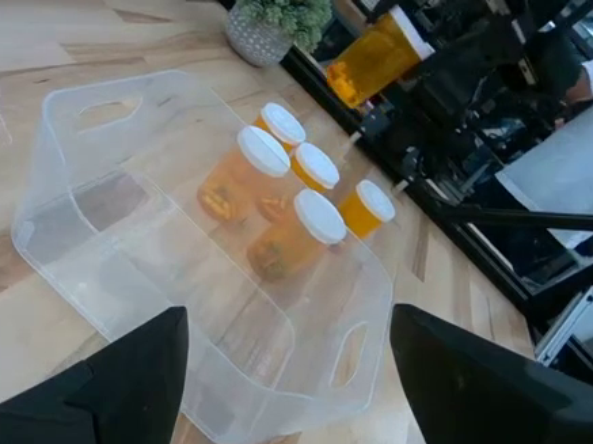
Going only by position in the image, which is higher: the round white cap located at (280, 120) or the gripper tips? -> The round white cap located at (280, 120).
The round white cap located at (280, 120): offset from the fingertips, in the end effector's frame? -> 1.1 centimeters to the right, 3.0 centimeters up and 29.2 centimeters forward.
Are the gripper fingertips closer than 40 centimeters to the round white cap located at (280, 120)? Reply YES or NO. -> YES.
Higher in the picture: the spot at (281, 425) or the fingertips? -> The fingertips.
